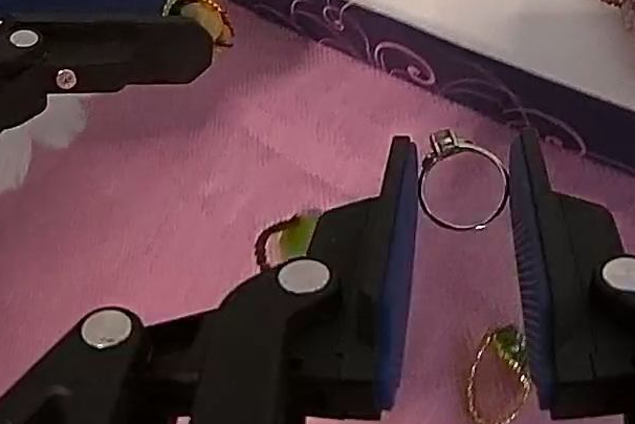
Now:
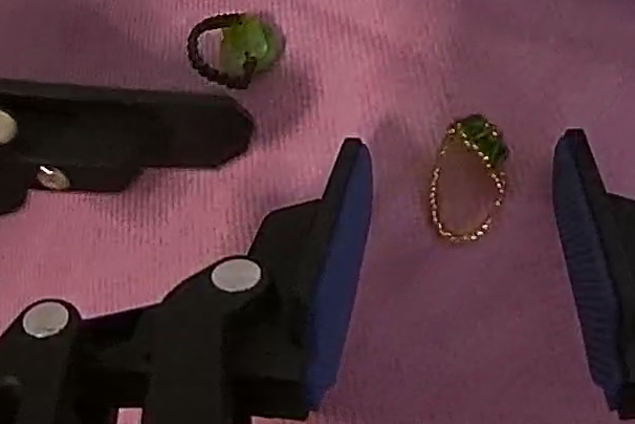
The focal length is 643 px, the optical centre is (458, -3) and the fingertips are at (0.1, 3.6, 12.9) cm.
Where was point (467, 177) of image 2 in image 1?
[499, 375]
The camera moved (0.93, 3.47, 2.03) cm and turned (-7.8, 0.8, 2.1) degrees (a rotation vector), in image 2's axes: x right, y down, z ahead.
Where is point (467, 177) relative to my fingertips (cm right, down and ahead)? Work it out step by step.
In image 1: (499, 375)
Lens distortion: too large to triangulate
Depth ≈ 12.9 cm
Right of the camera = (x - centre x) · depth / focal length = (467 - 458) · 12.9 / 643 = 0.2 cm
Down from the camera = (y - centre y) · depth / focal length = (177 - (-3)) · 12.9 / 643 = 3.6 cm
Offset = (right, down, depth) - fingertips = (0.2, 3.6, 12.9) - (0.1, 3.6, 12.9) = (0.1, 0.0, 0.0) cm
Would the fingertips close on that exact spot? yes
